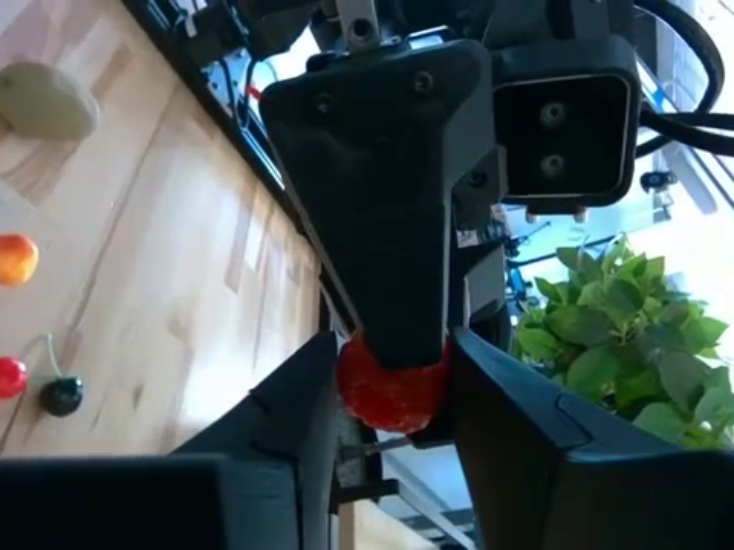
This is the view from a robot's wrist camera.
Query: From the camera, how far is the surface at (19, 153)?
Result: approx. 340mm
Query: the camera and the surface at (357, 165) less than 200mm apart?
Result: yes
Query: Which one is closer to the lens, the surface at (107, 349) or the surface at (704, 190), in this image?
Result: the surface at (107, 349)
